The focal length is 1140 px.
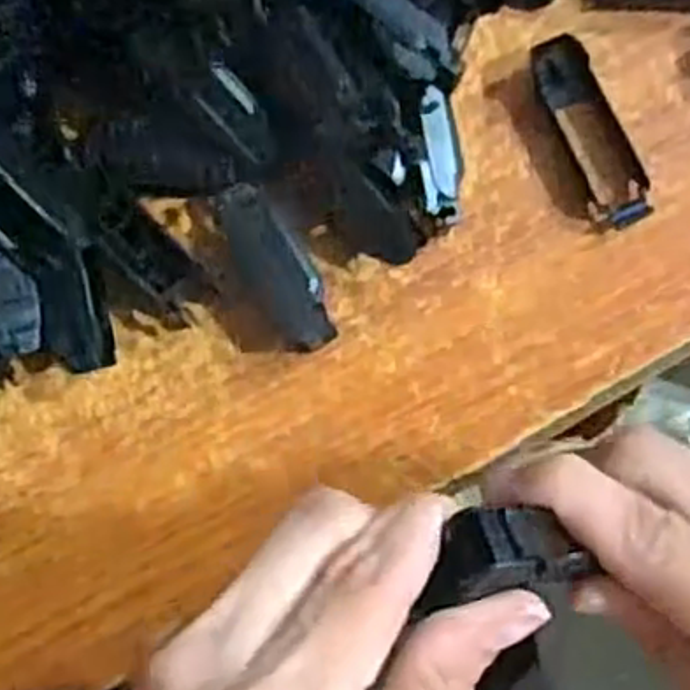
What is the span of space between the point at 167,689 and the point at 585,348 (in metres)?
0.17

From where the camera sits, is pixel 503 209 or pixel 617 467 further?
pixel 503 209

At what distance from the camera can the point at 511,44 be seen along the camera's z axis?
34.1 cm

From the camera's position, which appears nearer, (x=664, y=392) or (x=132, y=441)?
(x=132, y=441)

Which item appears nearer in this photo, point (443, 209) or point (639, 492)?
point (639, 492)

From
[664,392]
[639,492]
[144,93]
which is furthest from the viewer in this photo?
[664,392]

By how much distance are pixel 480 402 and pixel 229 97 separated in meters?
0.11

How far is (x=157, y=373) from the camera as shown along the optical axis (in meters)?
0.33

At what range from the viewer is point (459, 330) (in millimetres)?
331

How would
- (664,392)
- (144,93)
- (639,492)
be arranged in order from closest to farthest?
1. (639,492)
2. (144,93)
3. (664,392)

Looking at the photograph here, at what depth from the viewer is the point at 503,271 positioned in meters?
0.33

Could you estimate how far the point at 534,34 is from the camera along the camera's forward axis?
0.34 meters

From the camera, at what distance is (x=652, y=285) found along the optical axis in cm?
32.7

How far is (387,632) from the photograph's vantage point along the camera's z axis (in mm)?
218

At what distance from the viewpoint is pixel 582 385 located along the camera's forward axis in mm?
325

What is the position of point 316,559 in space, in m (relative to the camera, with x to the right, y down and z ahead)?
(-0.005, 0.042, 0.225)

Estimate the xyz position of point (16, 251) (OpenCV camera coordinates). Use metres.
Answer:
(-0.085, -0.024, 0.314)

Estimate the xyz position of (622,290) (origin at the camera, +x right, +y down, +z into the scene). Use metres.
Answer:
(0.081, -0.016, 0.328)

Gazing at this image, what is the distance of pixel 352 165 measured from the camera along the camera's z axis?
0.33m

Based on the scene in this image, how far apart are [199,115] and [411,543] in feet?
0.48

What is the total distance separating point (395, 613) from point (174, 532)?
12.2cm

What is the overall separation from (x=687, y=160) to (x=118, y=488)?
7.48 inches
